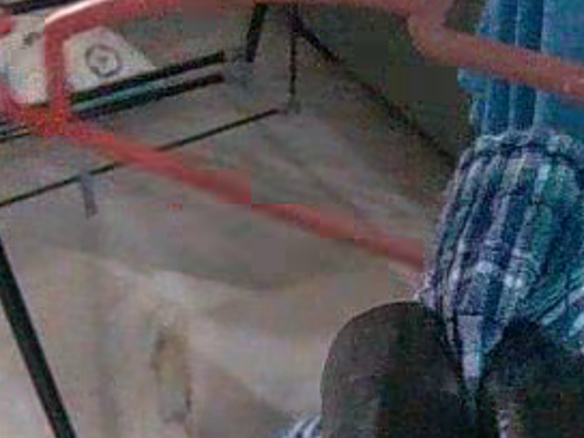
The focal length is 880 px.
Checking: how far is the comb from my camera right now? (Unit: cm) Not in view.
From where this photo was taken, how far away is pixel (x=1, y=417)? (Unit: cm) 95.8 centimetres.
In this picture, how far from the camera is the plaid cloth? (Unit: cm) 8.9 centimetres.
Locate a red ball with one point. Red ball not visible.
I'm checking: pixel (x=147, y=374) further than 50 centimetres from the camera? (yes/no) Yes.
